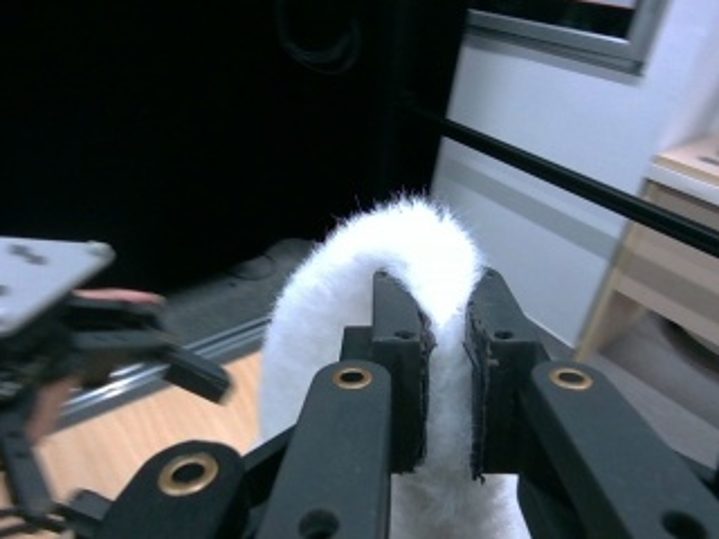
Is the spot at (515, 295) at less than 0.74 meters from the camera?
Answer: No
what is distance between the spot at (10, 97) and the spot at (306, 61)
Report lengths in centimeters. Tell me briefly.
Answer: The straight-line distance between the spot at (10, 97) and the spot at (306, 61) is 75.6 centimeters.
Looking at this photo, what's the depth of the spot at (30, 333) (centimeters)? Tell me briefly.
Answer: The spot at (30, 333) lies at roughly 23.2 centimeters from the camera.
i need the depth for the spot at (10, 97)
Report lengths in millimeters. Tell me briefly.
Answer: The spot at (10, 97) lies at roughly 1138 millimeters from the camera.
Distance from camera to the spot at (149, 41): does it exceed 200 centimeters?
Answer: No
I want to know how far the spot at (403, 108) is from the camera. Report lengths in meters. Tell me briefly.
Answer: The camera sees the spot at (403, 108) at a depth of 1.464 meters.
